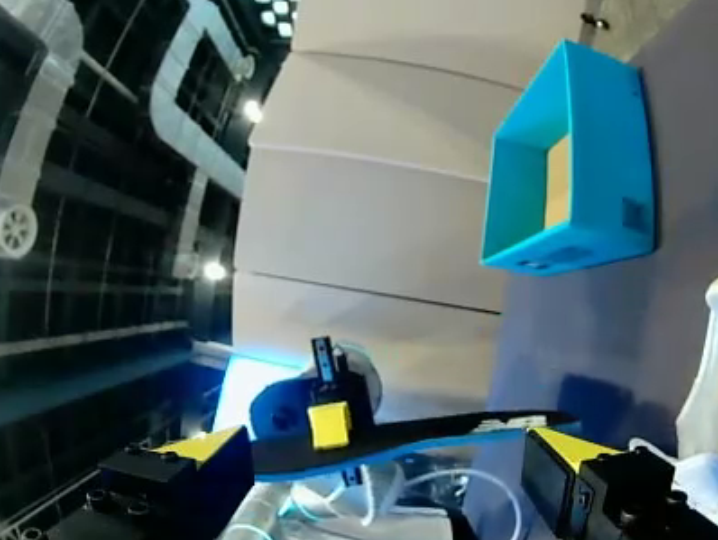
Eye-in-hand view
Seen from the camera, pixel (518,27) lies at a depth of 1.86 m.
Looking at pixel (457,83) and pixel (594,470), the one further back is pixel (457,83).
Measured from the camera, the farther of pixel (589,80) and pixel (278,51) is pixel (278,51).
